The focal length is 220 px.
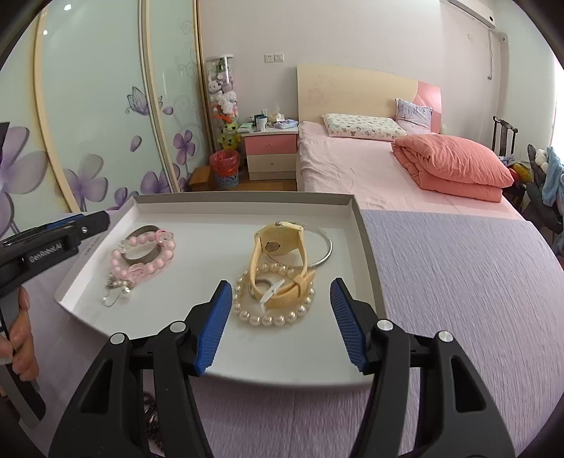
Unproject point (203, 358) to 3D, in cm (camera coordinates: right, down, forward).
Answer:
(-2.8, 4.6, 6.4)

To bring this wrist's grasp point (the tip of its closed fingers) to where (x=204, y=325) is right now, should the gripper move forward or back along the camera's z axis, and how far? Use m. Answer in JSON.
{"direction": "back", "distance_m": 0.054}

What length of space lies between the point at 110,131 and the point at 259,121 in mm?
1227

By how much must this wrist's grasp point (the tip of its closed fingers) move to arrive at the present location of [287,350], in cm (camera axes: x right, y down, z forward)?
(0.3, 5.5, 1.7)

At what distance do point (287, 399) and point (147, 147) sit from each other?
4.639ft

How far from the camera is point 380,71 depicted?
1476mm

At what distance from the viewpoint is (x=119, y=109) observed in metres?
0.78

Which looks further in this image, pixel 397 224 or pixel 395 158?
pixel 395 158

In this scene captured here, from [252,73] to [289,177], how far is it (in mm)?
1061

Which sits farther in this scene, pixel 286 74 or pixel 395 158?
pixel 286 74

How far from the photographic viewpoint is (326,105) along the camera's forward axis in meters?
1.71

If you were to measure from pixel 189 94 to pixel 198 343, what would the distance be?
6.465 feet

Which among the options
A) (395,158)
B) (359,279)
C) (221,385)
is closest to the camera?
(221,385)

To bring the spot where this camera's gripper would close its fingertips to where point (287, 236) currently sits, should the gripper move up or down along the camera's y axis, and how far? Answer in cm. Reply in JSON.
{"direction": "up", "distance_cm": 2.9}

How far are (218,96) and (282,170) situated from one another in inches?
35.01

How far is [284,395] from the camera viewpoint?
119 millimetres

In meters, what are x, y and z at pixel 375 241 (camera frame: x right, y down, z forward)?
(0.108, 0.015, 0.234)

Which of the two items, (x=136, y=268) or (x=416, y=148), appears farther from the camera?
(x=416, y=148)

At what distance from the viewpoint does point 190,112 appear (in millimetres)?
1516

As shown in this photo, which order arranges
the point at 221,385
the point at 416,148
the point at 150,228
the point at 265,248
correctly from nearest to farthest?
the point at 221,385, the point at 265,248, the point at 150,228, the point at 416,148

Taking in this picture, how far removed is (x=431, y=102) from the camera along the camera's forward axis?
1511 mm

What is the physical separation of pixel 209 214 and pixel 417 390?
30.0 cm

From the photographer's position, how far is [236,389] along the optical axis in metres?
0.12

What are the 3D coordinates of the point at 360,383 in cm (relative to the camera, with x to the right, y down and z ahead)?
(4.5, 8.8, 9.5)

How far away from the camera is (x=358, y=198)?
85.5 centimetres

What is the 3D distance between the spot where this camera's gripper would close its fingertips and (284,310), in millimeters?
45

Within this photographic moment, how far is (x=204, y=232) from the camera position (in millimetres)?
255
